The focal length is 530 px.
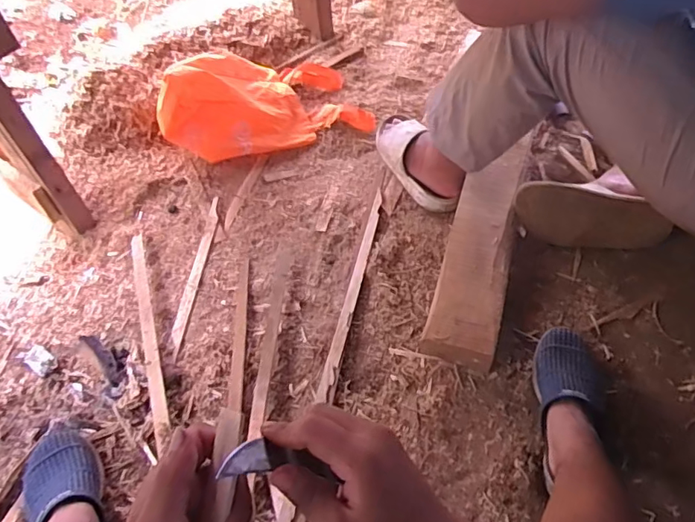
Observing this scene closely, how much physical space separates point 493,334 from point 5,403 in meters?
0.86

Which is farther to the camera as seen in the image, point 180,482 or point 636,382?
point 636,382

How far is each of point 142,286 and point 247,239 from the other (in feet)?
0.74

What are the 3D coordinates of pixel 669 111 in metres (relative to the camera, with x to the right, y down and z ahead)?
(0.420, -0.195, 0.669)

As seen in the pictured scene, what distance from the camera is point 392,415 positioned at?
87.0 cm

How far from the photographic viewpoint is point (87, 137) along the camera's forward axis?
4.138 ft

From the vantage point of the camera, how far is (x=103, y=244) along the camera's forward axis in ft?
3.87

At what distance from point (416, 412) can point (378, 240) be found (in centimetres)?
36.8

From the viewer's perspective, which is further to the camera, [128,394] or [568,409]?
[128,394]

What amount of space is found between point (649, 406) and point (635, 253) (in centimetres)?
31.9

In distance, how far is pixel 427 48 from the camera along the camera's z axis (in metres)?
1.57

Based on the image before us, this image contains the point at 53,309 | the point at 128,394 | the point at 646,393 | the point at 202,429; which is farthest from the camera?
the point at 53,309

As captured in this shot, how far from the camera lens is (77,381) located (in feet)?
3.23

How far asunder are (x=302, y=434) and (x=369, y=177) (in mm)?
945

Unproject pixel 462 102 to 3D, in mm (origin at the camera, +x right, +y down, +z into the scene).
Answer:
(199, -273, 903)

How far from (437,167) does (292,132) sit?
417 millimetres

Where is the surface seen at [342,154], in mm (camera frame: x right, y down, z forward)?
(-11, -263, 1315)

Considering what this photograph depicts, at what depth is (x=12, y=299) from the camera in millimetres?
1167

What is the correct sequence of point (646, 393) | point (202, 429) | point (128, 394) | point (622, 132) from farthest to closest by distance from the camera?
point (128, 394) → point (646, 393) → point (622, 132) → point (202, 429)

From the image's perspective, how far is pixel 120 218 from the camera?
1209 millimetres

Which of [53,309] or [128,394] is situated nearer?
[128,394]

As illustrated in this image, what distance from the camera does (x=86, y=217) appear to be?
1.19m

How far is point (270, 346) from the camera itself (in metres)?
0.96
